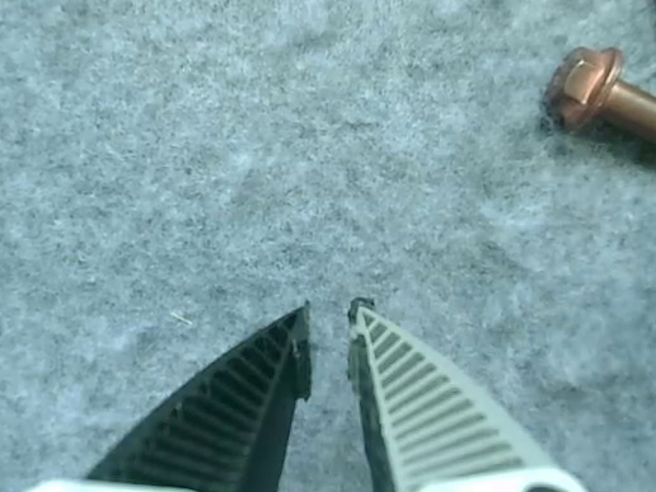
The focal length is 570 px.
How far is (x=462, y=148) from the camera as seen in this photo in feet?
0.486

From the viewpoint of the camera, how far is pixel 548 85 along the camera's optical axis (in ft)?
0.476

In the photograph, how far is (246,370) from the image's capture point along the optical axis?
4.37 inches

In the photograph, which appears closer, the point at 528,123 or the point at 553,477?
the point at 553,477

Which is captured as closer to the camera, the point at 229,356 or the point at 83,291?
the point at 229,356

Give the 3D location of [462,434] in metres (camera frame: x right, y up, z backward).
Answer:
(0.021, -0.030, -0.090)

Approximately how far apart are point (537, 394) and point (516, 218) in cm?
4.6

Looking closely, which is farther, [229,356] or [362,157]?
[362,157]

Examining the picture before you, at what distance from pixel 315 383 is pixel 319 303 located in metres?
0.021

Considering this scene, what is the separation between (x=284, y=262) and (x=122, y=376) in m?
0.054

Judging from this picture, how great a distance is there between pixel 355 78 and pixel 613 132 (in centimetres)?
6.7

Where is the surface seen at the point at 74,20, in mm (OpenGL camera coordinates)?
(-69, 62, -158)

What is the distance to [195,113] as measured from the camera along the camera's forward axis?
0.508 ft

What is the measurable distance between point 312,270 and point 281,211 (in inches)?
0.69

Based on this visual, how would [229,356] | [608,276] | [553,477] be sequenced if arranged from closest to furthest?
[553,477] → [229,356] → [608,276]

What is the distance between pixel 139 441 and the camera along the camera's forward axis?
0.296 feet

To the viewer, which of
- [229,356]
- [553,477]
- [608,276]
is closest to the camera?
[553,477]

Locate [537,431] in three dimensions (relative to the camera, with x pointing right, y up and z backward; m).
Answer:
(0.054, -0.048, -0.148)

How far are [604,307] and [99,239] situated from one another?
5.29 inches

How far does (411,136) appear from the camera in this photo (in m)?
0.149

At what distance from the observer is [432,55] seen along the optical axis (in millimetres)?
148

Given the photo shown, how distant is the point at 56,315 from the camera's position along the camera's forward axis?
0.159 m

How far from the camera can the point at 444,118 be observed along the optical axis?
0.148 m
